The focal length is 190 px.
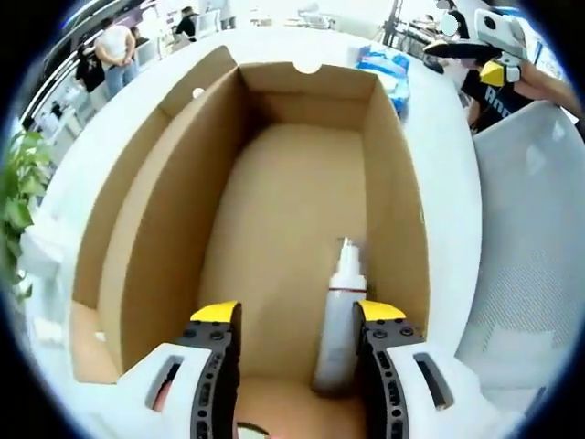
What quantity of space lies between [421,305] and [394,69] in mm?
403

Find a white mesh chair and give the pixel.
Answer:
(530, 256)

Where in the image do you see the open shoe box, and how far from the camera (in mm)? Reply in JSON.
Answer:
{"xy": [164, 229], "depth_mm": 110}

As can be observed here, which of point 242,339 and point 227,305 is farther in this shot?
point 242,339

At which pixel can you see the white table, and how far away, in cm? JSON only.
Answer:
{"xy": [448, 183], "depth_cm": 20.5}

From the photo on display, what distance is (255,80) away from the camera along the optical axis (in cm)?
16.9

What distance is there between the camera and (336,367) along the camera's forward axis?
9.6 cm

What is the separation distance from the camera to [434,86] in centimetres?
33.6

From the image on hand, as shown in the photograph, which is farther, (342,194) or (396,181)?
(342,194)

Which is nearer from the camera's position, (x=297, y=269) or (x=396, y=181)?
(x=396, y=181)

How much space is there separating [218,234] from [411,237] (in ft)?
0.525

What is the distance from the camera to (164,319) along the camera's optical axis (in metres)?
0.103

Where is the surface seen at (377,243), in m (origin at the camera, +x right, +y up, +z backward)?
(0.063, -0.020, -0.147)

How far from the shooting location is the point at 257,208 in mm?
184

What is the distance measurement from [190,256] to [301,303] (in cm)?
10.0

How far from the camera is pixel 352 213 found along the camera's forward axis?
18.2 centimetres

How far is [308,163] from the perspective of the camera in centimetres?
20.5

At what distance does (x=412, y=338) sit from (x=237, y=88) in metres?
0.248

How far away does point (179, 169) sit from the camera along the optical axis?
0.388 feet

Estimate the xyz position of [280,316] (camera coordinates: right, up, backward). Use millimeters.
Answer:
(-16, -81, -146)

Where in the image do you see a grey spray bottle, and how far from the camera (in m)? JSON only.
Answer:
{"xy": [338, 325], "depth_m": 0.106}
